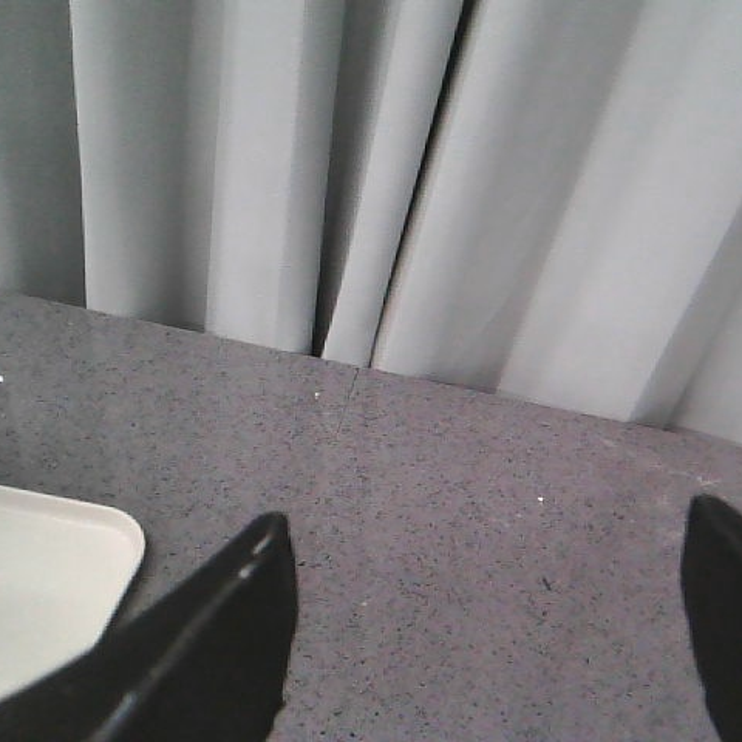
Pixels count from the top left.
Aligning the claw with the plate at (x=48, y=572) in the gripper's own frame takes 25.2 cm to the left and 19.9 cm down.
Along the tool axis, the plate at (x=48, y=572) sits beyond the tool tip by 26.5 cm.
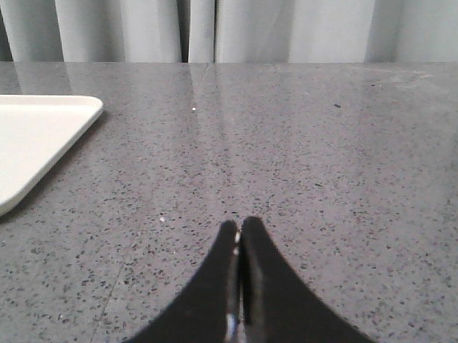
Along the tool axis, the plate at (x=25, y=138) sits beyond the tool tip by 24.5 cm.
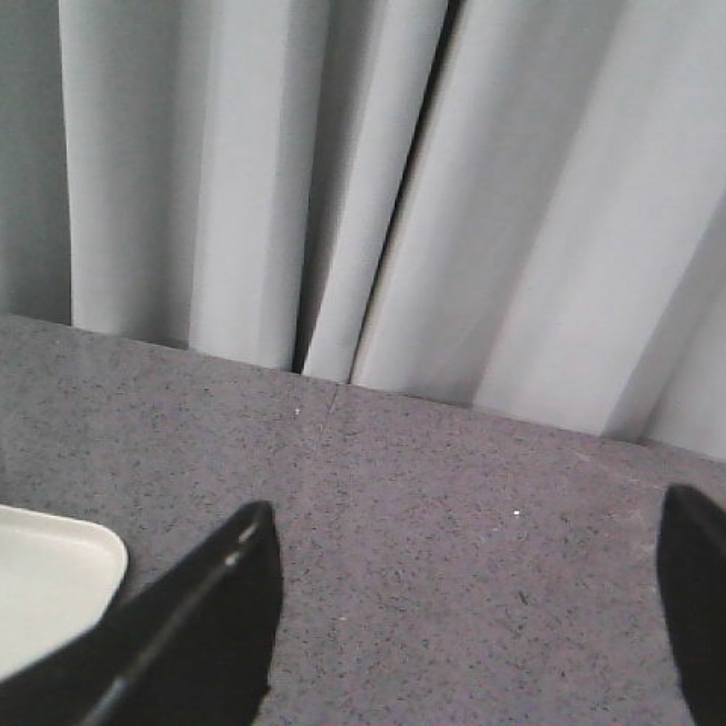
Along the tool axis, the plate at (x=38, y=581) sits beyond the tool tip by 26.1 cm.
